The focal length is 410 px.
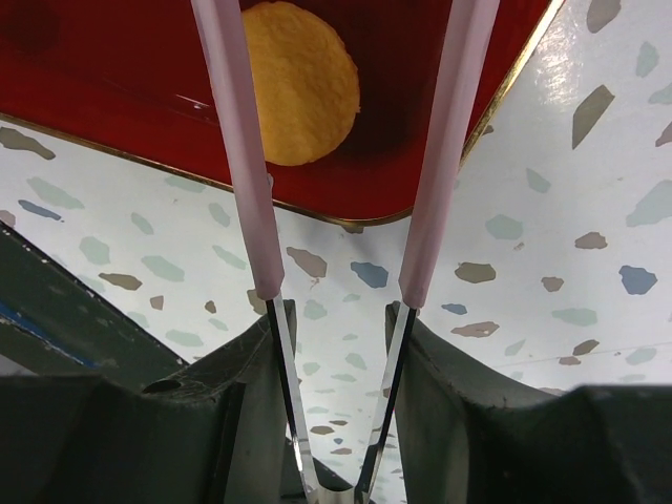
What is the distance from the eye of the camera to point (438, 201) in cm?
8.8

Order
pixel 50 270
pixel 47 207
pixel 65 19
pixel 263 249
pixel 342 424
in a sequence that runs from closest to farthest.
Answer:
pixel 263 249, pixel 65 19, pixel 47 207, pixel 50 270, pixel 342 424

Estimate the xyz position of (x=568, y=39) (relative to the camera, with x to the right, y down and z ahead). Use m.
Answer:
(0.056, -0.055, 0.102)

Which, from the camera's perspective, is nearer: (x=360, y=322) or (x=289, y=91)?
(x=289, y=91)

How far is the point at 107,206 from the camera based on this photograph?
163mm

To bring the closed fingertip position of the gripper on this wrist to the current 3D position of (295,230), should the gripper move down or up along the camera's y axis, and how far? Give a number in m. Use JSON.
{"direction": "up", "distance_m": 0.029}

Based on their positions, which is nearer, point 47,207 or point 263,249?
point 263,249

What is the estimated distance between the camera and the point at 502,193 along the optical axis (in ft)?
0.450

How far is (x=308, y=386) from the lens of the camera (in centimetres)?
25.3

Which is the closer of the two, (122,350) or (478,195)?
(478,195)

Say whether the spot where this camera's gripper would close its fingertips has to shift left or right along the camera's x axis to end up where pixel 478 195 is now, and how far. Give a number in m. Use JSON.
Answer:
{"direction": "right", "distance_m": 0.047}

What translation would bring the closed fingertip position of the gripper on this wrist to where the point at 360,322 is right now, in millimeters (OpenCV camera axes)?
(9, 13, 49)

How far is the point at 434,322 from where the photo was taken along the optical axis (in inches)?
7.55

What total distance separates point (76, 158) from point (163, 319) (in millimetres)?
98

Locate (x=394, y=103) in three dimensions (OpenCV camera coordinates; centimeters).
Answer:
(1.4, -4.4, 11.7)

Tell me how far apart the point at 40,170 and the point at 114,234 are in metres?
0.035

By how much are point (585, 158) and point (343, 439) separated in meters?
0.255

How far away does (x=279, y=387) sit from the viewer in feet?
0.363

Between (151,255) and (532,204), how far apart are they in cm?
15.6

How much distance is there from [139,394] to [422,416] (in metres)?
0.056

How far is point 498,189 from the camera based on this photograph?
0.447 feet

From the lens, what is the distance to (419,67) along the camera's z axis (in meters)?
0.109

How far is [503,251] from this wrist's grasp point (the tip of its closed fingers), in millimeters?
65

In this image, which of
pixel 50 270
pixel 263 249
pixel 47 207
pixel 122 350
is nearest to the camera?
pixel 263 249

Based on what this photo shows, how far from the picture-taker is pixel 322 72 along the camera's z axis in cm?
10.5

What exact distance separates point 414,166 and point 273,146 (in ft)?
0.136

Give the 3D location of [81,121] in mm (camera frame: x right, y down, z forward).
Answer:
(-76, -40, 118)
